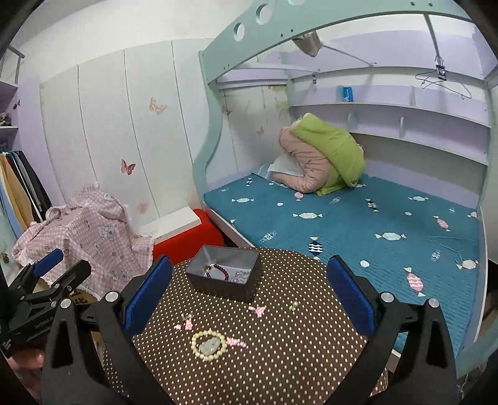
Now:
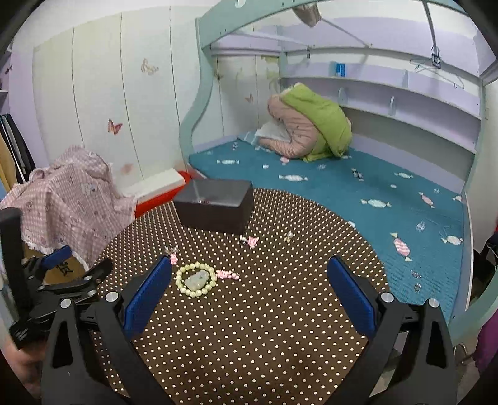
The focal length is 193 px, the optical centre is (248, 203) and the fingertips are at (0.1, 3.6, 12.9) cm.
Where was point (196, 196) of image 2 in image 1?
[207, 259]
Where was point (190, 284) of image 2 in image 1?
[203, 349]
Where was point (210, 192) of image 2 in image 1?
[220, 255]
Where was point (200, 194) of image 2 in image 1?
[211, 258]
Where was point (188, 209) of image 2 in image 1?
[200, 278]
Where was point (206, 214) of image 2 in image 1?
[215, 286]
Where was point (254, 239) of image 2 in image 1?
[261, 308]
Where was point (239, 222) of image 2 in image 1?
[247, 290]
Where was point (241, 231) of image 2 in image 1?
[249, 299]
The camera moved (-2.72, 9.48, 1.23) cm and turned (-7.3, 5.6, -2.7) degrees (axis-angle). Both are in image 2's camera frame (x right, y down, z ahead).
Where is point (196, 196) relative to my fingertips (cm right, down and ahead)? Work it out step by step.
In image 1: (207, 259)
Lens distortion: too large to triangulate
Depth ≈ 36.6 cm
Right of the camera ≈ -10.2 cm
Down from the camera ≈ -1.3 cm
Offset = (right, down, depth) − fingertips = (-10.2, -1.3, 36.6) − (0.1, 3.6, 12.9) = (-10.3, -4.9, 23.7) cm
Between the fingers? no
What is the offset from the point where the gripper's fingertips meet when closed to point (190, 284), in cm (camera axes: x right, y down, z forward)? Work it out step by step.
In image 1: (203, 349)
Lens distortion: too large to triangulate
Depth ≈ 26.9 cm
Right of the camera ≈ -9.0 cm
Down from the camera ≈ 12.7 cm
Offset = (right, down, depth) − fingertips = (-9.0, 12.7, 26.9) − (0.1, 3.6, 12.9) = (-9.1, 9.1, 14.0) cm
Between the fingers? no
